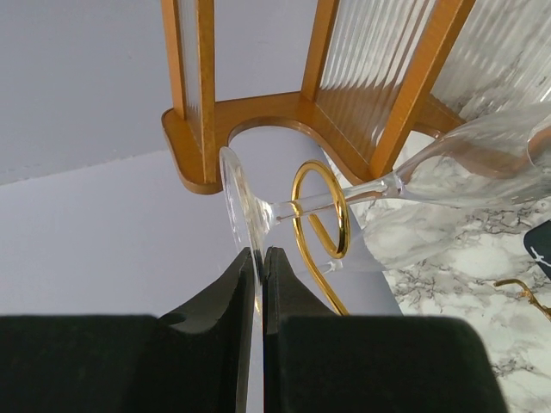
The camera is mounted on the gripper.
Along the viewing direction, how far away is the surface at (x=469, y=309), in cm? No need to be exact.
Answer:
~43 cm
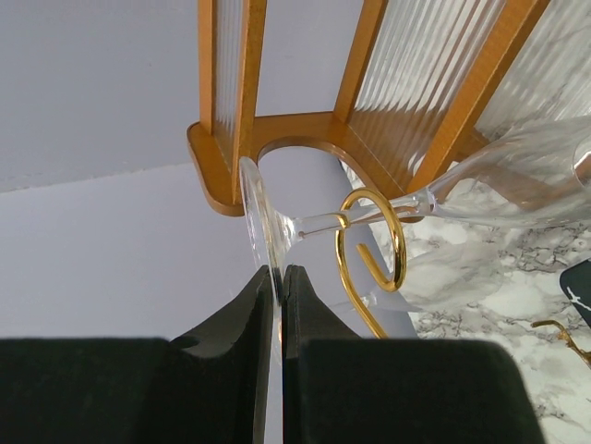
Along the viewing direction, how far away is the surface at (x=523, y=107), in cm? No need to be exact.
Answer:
~35 cm
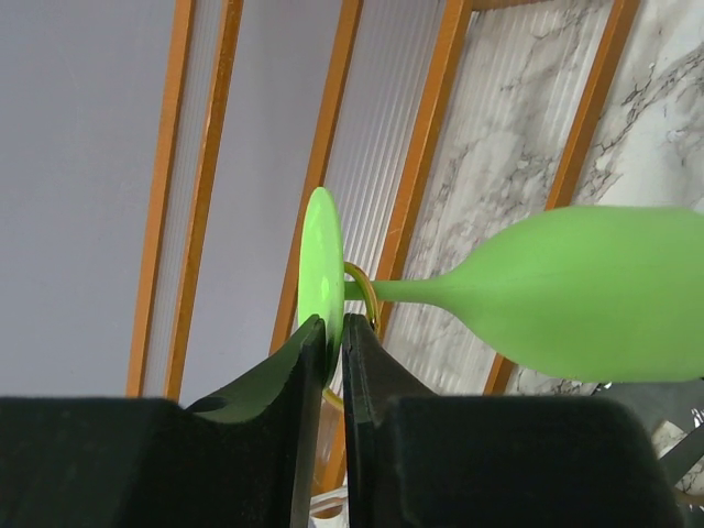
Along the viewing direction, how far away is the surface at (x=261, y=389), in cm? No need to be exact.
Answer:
~8 cm
